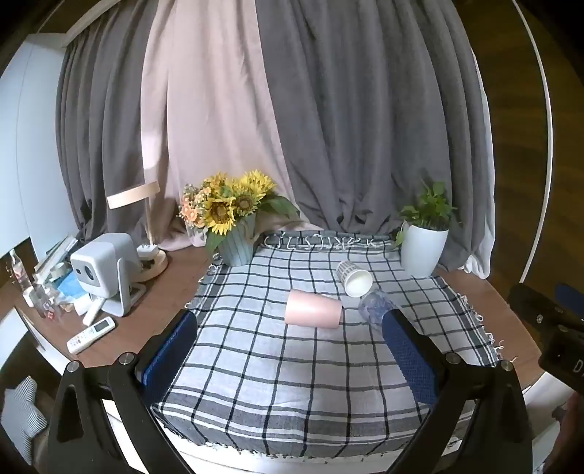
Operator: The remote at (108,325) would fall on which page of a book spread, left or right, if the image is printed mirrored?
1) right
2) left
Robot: 1
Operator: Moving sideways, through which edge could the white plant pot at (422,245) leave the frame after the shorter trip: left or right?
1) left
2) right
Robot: 2
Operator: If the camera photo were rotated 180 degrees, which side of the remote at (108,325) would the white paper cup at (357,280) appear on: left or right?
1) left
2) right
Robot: 1
